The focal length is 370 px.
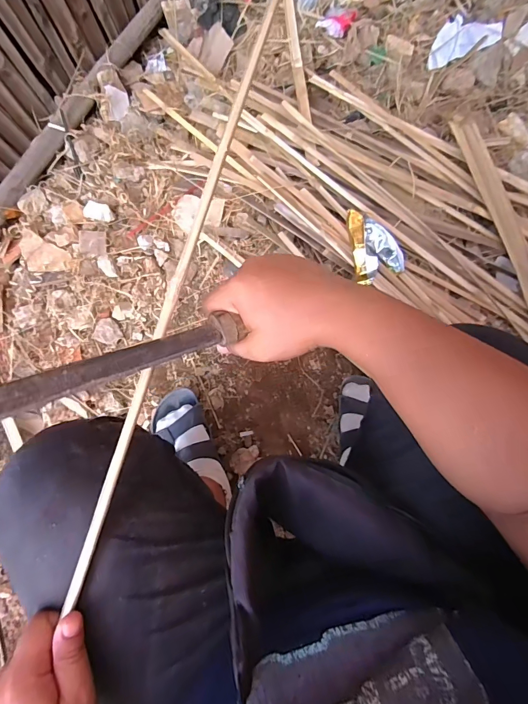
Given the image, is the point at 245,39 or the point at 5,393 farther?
the point at 245,39

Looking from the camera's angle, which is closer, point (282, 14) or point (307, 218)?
point (307, 218)

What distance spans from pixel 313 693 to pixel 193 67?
3.540 ft

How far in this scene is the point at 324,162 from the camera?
0.760 metres

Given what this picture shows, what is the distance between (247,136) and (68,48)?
1.374ft

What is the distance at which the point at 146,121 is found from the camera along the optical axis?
848mm

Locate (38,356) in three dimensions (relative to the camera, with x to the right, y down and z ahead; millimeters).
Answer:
(-460, 9, 734)

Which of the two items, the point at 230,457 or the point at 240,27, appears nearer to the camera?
the point at 230,457

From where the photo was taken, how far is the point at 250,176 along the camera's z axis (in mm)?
791

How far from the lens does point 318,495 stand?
337mm

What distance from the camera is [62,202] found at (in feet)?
2.492

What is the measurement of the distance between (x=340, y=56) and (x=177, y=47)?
0.388 metres

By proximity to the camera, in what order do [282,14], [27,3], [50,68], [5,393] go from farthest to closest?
[282,14], [50,68], [27,3], [5,393]

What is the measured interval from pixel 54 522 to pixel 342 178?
2.491ft

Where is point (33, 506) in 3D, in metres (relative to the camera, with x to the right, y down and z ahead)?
(-0.198, 0.131, 0.315)

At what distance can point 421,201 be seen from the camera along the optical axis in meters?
0.783

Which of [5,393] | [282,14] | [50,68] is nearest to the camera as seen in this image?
[5,393]

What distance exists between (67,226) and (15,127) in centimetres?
22.9

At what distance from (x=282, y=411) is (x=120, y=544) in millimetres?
481

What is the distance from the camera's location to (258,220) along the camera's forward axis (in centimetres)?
79.9

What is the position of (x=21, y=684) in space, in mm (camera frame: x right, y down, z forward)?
(-176, 240, 273)

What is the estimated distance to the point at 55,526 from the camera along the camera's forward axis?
1.010ft

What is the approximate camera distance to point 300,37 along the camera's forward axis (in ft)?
2.798
